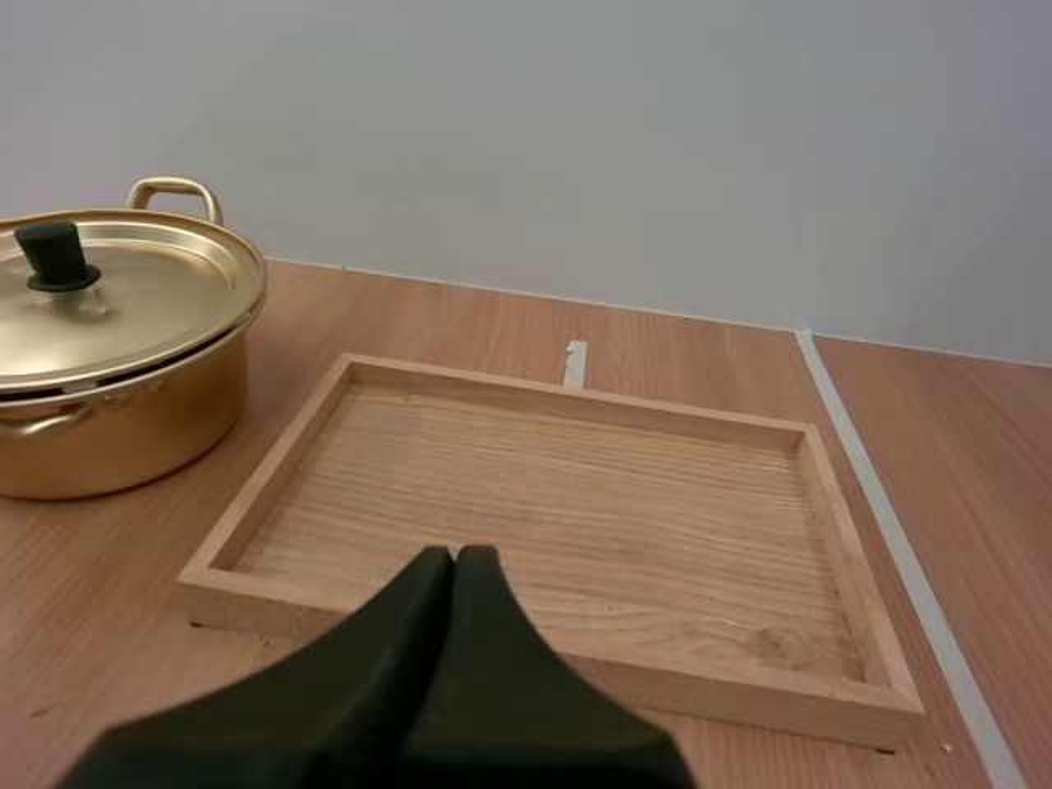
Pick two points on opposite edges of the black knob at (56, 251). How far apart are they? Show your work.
True size ≈ 2.9 cm
Edges: (48, 223), (67, 289)
Size in the image = √((67 - 48)² + (289 - 223)²) = 69 px
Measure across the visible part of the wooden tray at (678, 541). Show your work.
True size ≈ 26.0 cm
Edges: (246, 483), (876, 592)
Size in the image = √((876 - 246)² + (592 - 483)²) = 639 px
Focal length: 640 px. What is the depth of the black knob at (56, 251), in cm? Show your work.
Distance = focal length · true size / size in the image = 640 · 2.9 / 69 = 26.9 cm
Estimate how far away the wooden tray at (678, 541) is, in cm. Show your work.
Distance = focal length · true size / size in the image = 640 · 26.0 / 639 = 26.0 cm
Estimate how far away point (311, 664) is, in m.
0.069
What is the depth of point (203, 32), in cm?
39.8
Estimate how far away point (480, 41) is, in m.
0.380
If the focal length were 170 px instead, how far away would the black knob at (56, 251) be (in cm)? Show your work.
Distance = focal length · true size / size in the image = 170 · 2.9 / 69 = 7.1 cm
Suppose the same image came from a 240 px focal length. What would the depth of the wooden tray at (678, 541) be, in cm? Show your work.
Distance = focal length · true size / size in the image = 240 · 26.0 / 639 = 9.8 cm
